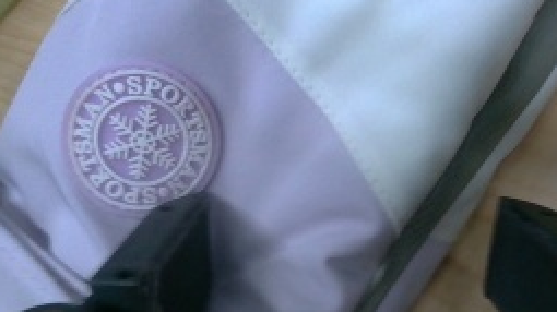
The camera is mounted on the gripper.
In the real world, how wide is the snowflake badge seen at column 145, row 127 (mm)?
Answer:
Roughly 30 millimeters.
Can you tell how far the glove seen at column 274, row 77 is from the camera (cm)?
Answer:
Roughly 9.6 centimeters from the viewpoint.
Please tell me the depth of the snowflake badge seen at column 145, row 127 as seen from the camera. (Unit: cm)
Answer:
I'd estimate 9.6 centimeters.
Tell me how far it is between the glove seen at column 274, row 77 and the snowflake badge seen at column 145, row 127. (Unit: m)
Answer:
About 0.028 meters apart.
